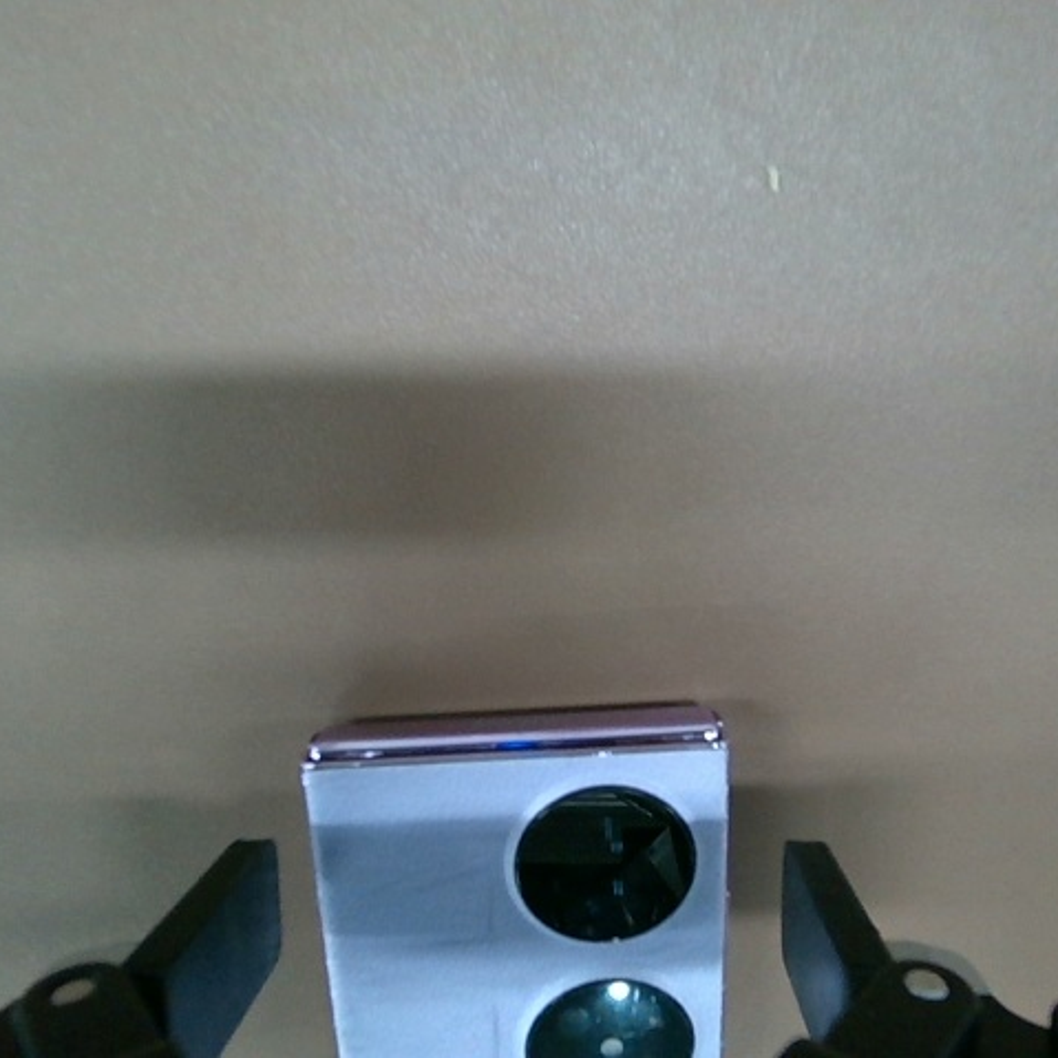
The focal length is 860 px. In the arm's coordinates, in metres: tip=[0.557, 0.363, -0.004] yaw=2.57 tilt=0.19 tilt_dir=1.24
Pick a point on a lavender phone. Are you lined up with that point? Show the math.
Lavender phone: pixel (513, 884)
Where the gripper would land: (531, 861)
Gap right in the image ≈ -0.003 m
Gap up in the image ≈ 0.005 m (as if seen from straight overhead; perspective puts the point's pixel below the landing spot)
Image right, in the arm's axes = (cos(yaw), sin(yaw)) = (cos(2.57), sin(2.57)) = (-0.841, 0.541)
Image up, in the arm's axes = (-sin(yaw), cos(yaw)) = (-0.541, -0.841)
Move = gap right * image right + gap up * image up = -0.003 * (-0.841, 0.541) + 0.005 * (-0.541, -0.841) = (0.000, -0.006) m
New position = tip + move = (0.557, 0.363) + (0.000, -0.006) = (0.557, 0.357) m
Distance to move = sqrt(0.000^2 + (-0.006)^2) = 0.006 m
Lined up (within 0.02 m)? 0.006 < 0.02, so yes
